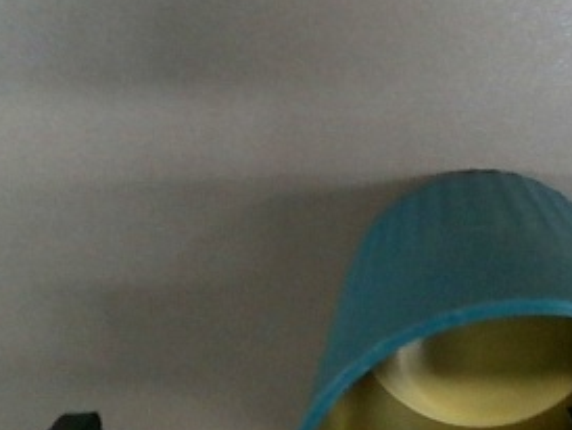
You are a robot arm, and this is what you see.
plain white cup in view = N
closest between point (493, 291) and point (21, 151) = point (493, 291)
